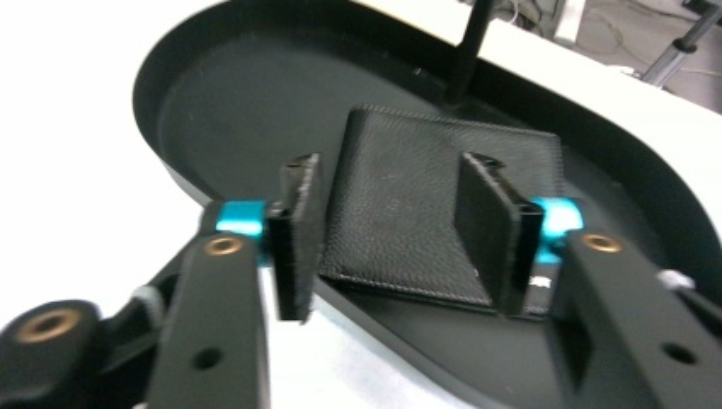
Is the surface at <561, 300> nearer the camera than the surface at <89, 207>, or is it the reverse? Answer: the surface at <561, 300>
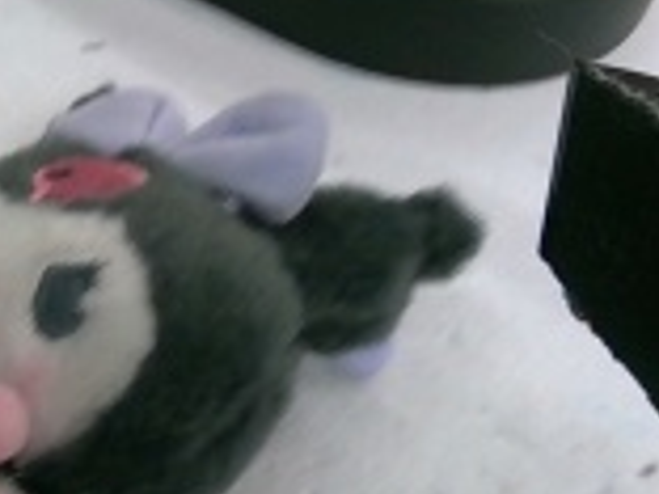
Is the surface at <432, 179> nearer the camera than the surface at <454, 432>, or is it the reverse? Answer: the surface at <454, 432>
